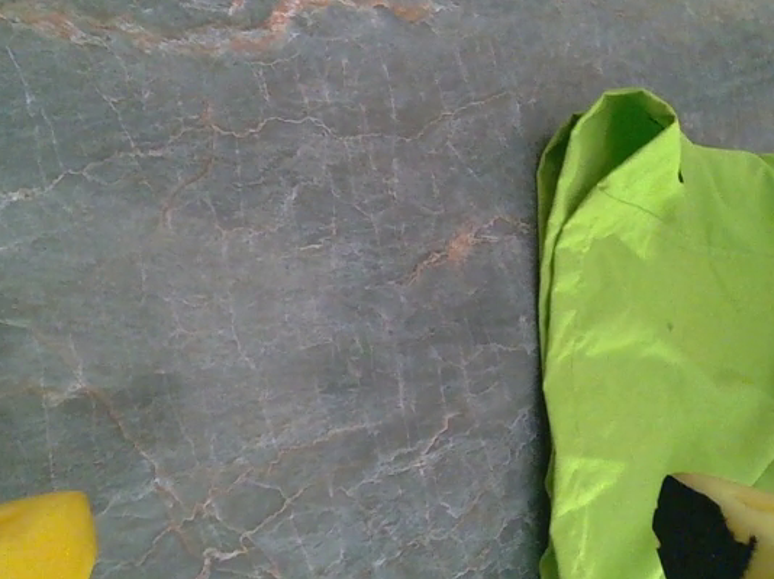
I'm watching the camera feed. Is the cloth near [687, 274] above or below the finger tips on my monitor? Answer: The cloth near [687, 274] appears above the finger tips in the picture.
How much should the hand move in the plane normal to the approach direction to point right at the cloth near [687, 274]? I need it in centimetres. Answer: Shift 19.6 cm to the right and 7.0 cm down.
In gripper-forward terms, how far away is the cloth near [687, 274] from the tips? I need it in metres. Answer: I'd say 0.256 m.
